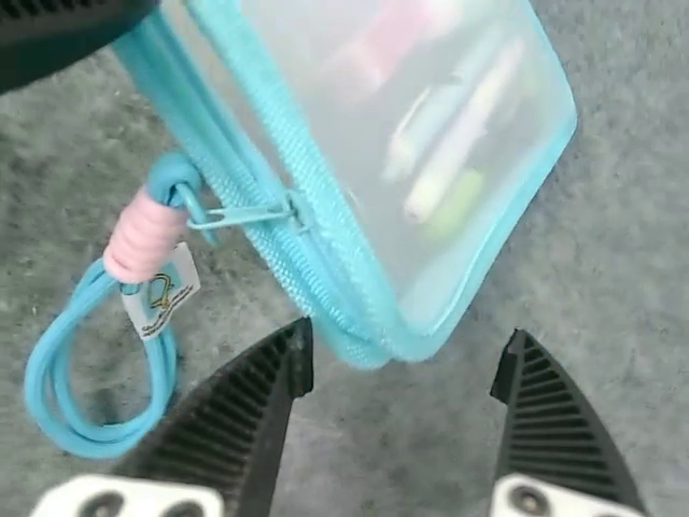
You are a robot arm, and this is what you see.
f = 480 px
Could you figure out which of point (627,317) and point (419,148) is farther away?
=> Point (627,317), I'd say.
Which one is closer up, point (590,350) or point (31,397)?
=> I'd say point (31,397).
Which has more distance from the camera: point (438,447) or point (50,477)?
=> I think point (438,447).
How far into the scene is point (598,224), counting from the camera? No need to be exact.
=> About 27 cm.
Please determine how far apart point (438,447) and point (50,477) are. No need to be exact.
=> Close to 16 cm.
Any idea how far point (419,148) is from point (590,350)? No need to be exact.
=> Around 15 cm, point to point.
